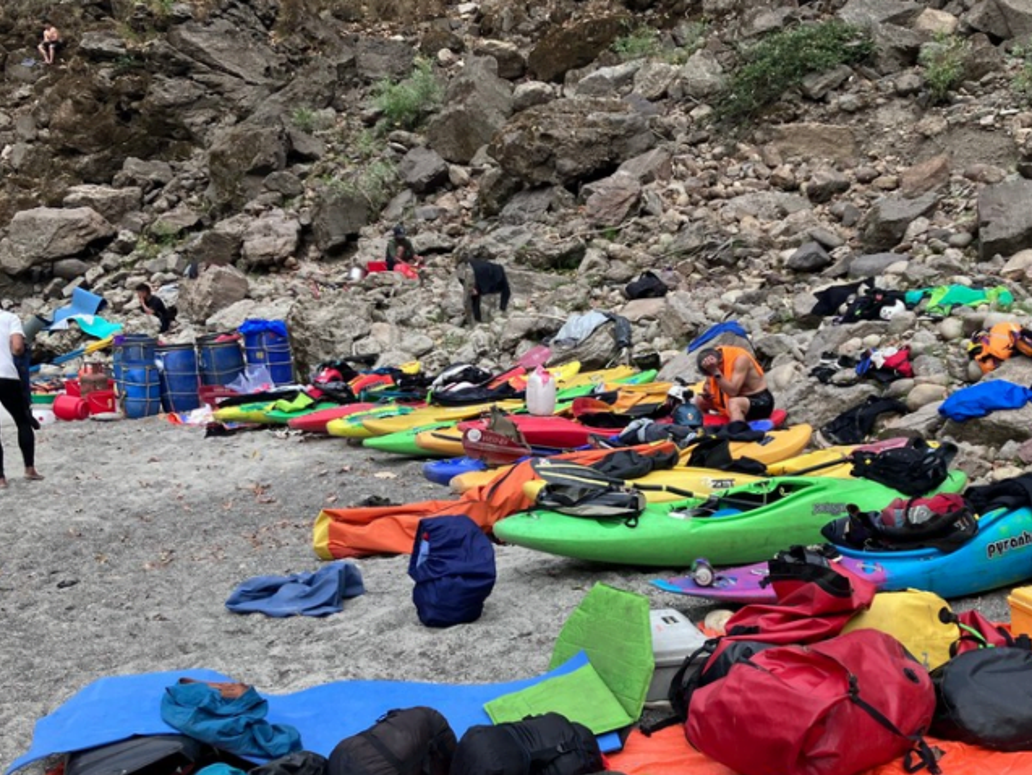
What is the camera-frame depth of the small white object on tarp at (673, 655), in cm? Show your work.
Edge pixels: (669, 608), (665, 705)
Real size across the view ~ 37.6 cm
Apparent size = sqrt((669 - 665)**2 + (705 - 608)**2) = 97 px
Focal length ~ 1000 px
Depth = focal length * real size / apparent size = 1000 * 37.6 / 97 = 387.6 cm
